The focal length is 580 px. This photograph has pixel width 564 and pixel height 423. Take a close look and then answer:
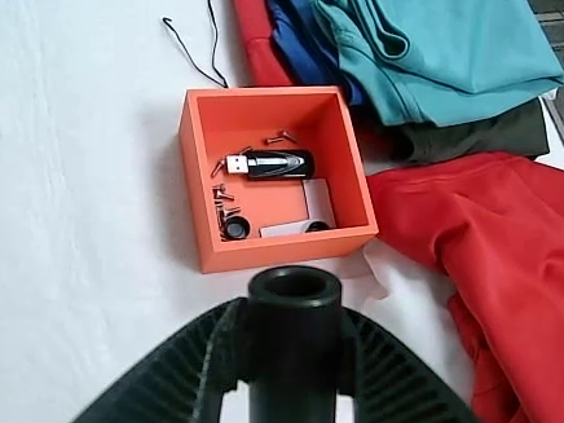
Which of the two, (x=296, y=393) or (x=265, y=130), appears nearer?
(x=296, y=393)

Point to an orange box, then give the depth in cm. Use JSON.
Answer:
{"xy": [203, 186], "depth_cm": 32.8}

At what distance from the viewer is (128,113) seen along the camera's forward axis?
386mm

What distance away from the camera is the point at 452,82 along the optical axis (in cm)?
39.1

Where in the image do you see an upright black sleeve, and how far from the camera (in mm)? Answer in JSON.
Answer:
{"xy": [294, 374], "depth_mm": 133}

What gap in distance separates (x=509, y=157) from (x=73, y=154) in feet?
0.98

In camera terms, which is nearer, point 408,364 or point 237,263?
point 408,364

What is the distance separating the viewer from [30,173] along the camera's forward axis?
0.36m

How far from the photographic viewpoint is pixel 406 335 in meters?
0.33

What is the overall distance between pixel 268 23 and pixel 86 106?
0.452 ft

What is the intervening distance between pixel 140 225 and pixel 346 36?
0.576 feet

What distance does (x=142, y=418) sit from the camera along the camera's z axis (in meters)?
0.10

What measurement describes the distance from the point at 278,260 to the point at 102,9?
0.21 metres

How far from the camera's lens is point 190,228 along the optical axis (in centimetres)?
36.8

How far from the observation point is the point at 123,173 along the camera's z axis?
371 mm

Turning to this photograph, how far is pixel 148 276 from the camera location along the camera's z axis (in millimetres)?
351

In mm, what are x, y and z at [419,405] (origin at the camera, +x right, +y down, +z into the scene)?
(24, 34, 100)

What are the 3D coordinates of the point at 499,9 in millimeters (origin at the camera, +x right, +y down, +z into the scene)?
(160, -148, 430)

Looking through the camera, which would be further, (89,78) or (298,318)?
(89,78)
